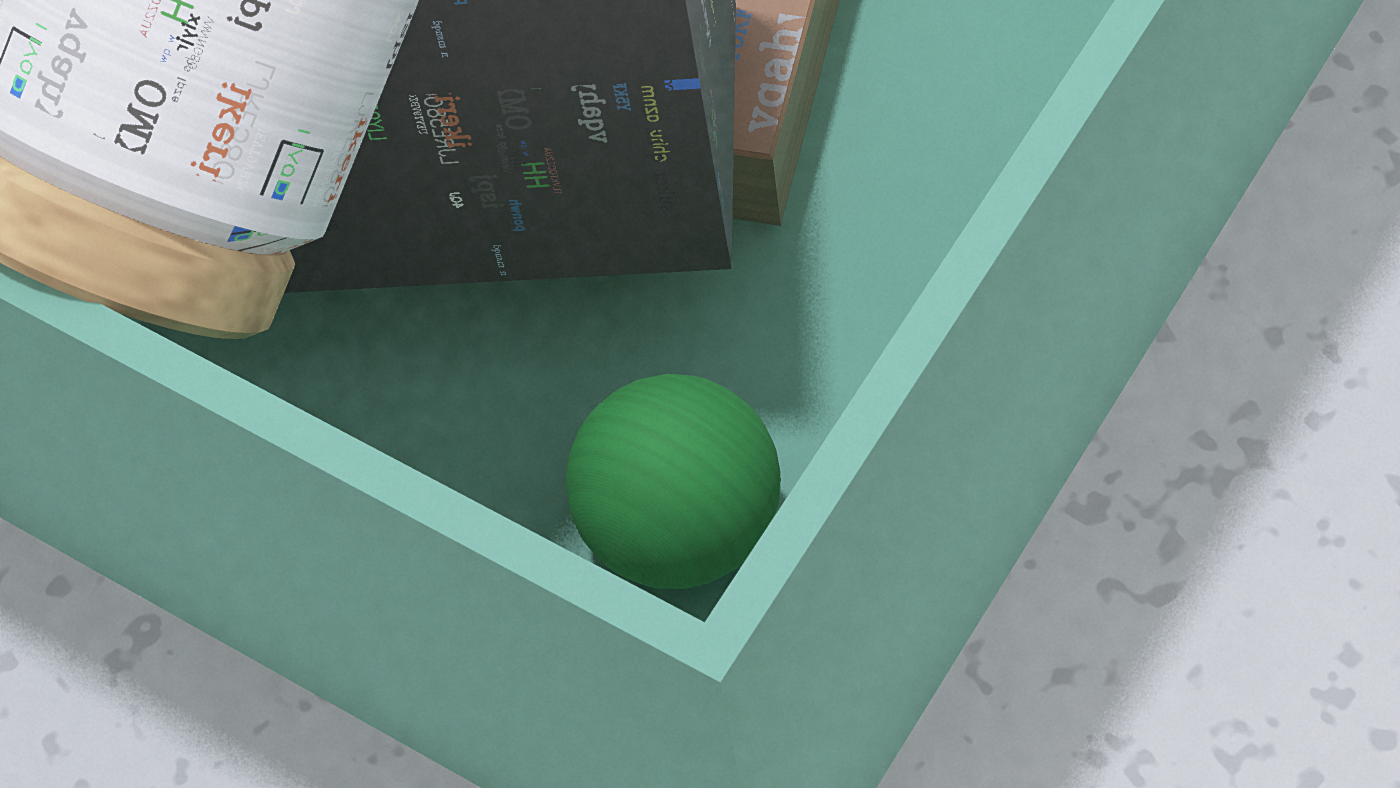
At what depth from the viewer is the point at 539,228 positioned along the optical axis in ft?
1.927

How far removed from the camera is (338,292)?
64.1cm

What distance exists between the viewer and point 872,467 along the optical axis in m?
0.486

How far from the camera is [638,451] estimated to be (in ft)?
1.883

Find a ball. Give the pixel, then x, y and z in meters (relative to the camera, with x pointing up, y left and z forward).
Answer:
(672, 481), at (-0.016, 0.005, 0.572)

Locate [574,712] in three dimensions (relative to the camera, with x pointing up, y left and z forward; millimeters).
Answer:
(-52, 20, 518)

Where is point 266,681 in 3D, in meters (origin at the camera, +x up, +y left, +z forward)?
(-0.054, 0.082, 0.605)

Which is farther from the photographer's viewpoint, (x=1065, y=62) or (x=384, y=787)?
(x=1065, y=62)

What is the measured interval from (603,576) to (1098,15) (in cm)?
23.2

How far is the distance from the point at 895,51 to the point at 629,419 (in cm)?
12.2

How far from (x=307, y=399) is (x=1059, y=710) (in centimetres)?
16.0

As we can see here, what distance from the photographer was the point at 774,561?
1.555ft

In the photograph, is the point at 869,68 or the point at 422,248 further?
the point at 869,68

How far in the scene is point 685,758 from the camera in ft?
1.657

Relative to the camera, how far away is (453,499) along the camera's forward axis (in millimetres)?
484

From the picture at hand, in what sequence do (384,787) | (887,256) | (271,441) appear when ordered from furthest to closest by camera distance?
(887,256)
(384,787)
(271,441)

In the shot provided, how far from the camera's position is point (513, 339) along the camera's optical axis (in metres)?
0.633

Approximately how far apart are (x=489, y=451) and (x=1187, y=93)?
0.155 metres
